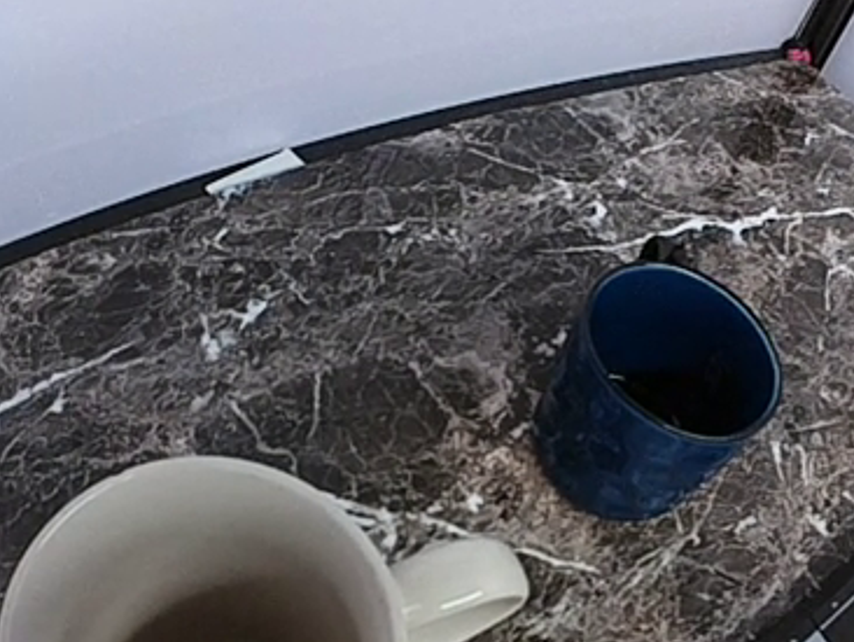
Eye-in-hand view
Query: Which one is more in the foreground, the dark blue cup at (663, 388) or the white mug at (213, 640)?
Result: the white mug
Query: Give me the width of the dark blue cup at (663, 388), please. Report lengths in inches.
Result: 3.1 in
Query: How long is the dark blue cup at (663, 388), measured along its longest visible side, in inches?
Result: 4.5 in
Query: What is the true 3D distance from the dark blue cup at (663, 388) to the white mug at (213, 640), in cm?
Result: 23.3 cm
